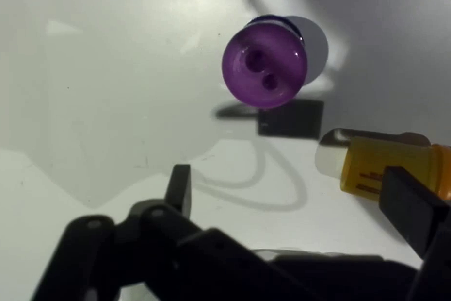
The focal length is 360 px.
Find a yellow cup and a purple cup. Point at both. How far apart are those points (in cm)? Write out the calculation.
Yellow cup: pixel (428, 161), depth ≈ 20.8 cm
Purple cup: pixel (265, 57), depth ≈ 18.1 cm
Gap in the image plane ≈ 11.4 cm
Depth gap = 20.8 − 18.1 = 2.7 cm
Total distance = √(gap in the image plane² + depth gap²) = √(11.4² + 2.7²) = 11.7 cm
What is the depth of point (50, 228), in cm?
33.9
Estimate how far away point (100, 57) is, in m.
0.26
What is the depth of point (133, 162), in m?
0.29
